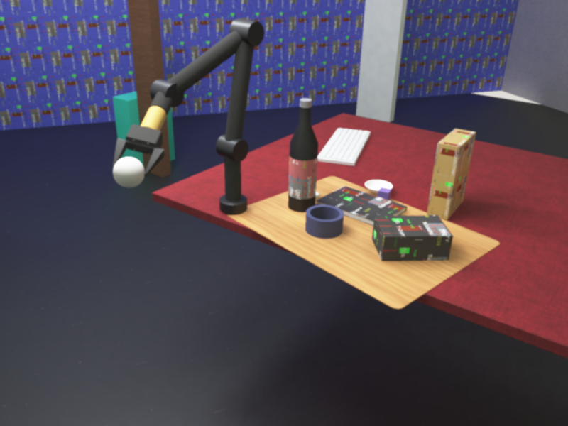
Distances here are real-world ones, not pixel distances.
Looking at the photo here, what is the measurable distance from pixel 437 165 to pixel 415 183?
0.272 m

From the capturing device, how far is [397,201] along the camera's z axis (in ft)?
5.111

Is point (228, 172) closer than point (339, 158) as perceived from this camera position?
Yes

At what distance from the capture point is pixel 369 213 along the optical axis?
4.763ft

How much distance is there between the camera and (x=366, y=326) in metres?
2.105

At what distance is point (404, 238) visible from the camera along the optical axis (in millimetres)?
1232

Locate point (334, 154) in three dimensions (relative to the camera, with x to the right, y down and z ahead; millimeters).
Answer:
(174, -201, 1856)

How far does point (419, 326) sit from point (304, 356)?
492 millimetres

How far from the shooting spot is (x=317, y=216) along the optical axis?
55.57 inches

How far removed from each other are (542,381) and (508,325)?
3.226ft

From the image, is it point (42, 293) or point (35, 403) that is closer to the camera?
point (35, 403)

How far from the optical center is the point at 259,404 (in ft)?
5.700

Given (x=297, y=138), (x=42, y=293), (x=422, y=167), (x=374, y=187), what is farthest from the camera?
(x=42, y=293)

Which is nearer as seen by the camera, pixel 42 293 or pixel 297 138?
pixel 297 138

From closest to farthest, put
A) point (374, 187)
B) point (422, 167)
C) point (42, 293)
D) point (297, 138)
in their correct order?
point (297, 138) → point (374, 187) → point (422, 167) → point (42, 293)

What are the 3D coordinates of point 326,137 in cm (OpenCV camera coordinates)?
(16.2, -29.0, 207.6)

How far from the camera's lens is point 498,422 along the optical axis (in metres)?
1.691

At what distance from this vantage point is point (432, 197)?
1.455 meters

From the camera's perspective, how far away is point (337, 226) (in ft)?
4.406

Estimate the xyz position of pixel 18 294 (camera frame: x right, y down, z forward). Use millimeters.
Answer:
(-1104, 338, 2249)

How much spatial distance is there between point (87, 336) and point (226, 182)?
982 mm

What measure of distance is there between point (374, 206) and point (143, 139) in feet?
2.121

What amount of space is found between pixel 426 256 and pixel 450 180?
0.262 metres
